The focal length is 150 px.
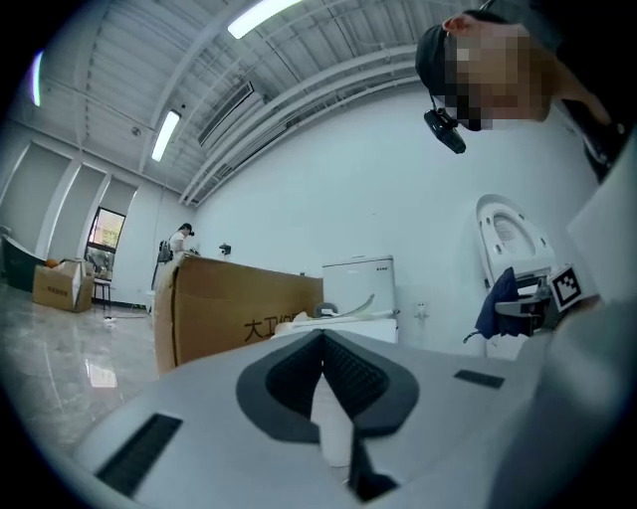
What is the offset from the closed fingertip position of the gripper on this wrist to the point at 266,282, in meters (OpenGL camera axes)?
(-0.215, -0.051, -0.448)

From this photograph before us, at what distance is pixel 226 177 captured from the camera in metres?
2.165

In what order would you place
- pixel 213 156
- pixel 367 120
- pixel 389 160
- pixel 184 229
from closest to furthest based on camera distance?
pixel 389 160
pixel 367 120
pixel 213 156
pixel 184 229

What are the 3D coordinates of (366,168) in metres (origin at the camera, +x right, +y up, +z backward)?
(0.355, 0.663, -1.015)

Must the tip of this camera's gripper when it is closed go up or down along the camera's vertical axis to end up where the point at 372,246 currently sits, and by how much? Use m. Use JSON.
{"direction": "up", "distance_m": 0.114}

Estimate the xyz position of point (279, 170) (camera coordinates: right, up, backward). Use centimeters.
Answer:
(-46.1, 97.4, -154.3)

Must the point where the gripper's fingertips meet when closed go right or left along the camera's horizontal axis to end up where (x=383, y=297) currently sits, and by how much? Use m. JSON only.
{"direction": "right", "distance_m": 0.267}

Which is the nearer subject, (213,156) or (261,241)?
(261,241)

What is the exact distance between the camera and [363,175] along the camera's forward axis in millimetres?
1016

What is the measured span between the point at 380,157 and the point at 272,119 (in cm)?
139.0

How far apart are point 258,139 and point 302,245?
5.785ft

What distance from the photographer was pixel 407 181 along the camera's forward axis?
0.851 metres

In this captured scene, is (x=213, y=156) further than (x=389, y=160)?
Yes

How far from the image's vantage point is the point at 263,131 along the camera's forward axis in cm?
157.5

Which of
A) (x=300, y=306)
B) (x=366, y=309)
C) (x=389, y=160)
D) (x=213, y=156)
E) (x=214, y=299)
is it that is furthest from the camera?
(x=213, y=156)

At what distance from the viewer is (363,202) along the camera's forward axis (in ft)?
3.198

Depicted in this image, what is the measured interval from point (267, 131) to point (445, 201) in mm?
2138

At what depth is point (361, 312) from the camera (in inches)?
22.71

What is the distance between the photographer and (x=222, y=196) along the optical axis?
222.3 centimetres

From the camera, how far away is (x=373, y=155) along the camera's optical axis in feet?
3.308

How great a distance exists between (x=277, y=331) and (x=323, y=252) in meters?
0.642

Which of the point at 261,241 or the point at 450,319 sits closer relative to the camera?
the point at 450,319

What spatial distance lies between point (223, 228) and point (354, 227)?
1867 millimetres

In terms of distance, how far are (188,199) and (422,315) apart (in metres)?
4.234

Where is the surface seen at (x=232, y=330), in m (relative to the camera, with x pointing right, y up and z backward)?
(-0.276, -0.237, -0.408)

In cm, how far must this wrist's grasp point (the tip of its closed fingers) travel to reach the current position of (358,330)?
44.4

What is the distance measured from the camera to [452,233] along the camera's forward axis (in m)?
0.675
